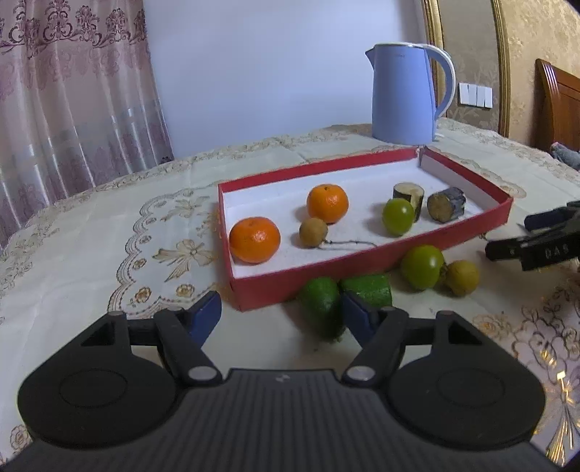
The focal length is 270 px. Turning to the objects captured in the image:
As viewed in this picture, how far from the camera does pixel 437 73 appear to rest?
79.0cm

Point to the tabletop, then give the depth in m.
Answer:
(91,247), 0.307 m

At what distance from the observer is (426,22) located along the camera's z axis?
0.695 meters

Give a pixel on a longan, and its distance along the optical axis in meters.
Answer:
(462,278), 0.167 meters

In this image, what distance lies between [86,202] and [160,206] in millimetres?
242

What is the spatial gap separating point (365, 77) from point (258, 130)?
0.541 meters

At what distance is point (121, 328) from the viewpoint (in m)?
0.077

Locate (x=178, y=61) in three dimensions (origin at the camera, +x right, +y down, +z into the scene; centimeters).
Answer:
(-48.3, -78.3, 101.1)

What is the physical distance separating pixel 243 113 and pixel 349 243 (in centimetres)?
106.4

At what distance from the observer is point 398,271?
0.210 metres

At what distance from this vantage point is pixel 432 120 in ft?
1.671

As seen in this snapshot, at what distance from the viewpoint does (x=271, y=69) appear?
3.332ft

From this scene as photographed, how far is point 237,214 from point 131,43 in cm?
123.1

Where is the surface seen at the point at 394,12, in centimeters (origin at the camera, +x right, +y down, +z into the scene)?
(46.4, -89.9, 77.1)

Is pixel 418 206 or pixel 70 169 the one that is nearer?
pixel 418 206

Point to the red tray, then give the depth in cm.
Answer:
[363, 261], 19.4 cm

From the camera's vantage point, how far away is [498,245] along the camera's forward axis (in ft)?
0.614

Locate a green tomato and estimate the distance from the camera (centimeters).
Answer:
(422, 267), 18.0 centimeters

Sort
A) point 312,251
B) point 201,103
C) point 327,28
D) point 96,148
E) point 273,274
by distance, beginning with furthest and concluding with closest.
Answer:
1. point 201,103
2. point 327,28
3. point 96,148
4. point 312,251
5. point 273,274

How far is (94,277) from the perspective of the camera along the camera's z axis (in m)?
0.249

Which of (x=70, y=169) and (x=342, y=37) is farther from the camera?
(x=342, y=37)
